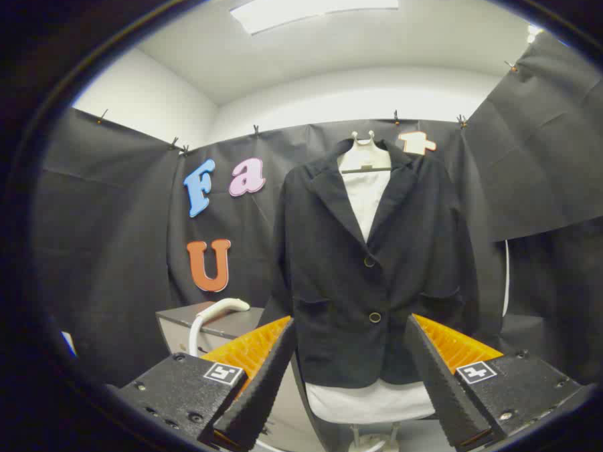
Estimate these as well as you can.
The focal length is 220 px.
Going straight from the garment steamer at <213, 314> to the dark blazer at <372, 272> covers 0.544 m.
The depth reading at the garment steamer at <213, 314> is 0.614 m.
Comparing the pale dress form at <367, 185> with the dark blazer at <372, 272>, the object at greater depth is the pale dress form.
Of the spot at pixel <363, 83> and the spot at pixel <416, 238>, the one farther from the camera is the spot at pixel <363, 83>.
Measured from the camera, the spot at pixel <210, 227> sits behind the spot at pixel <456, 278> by 0.775 m.
